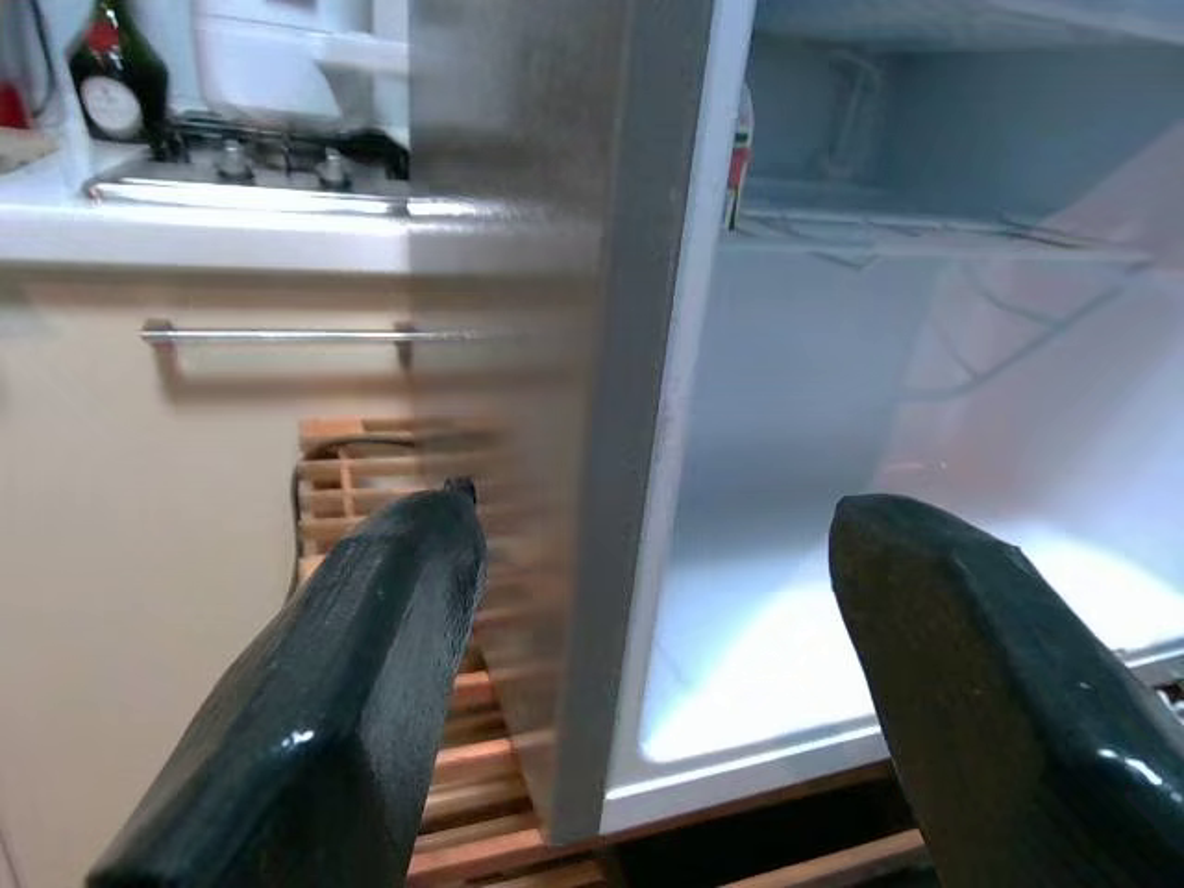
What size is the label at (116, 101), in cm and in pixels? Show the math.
True span ≈ 5.4 cm
Opposite edges: (95, 123), (129, 89)
Span in the image = √((129 - 95)² + (123 - 89)²) = 48 px
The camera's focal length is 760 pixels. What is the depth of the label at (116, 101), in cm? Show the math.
Depth = focal length × true span / span in the image = 760 × 5.4 / 48 = 85.5 cm
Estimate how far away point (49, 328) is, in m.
0.52
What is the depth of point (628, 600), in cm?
25.2
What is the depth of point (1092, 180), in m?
0.44
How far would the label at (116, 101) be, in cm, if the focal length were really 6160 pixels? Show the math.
Depth = focal length × true span / span in the image = 6160 × 5.4 / 48 = 693.0 cm
